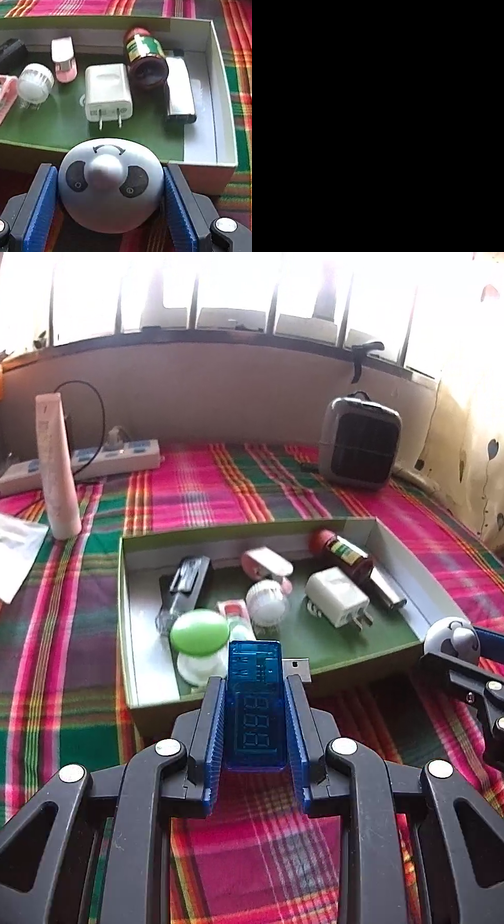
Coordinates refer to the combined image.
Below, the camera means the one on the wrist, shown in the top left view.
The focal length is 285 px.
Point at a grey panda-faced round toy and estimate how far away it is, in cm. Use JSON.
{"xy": [111, 190], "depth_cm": 10.6}
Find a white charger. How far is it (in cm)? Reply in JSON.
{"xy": [108, 92], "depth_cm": 19.9}
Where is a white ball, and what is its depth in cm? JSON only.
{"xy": [36, 79], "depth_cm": 21.0}
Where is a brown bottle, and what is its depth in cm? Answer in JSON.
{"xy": [144, 55], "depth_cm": 20.3}
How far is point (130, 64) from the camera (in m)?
0.21
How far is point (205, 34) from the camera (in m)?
0.24
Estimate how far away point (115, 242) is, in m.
0.15
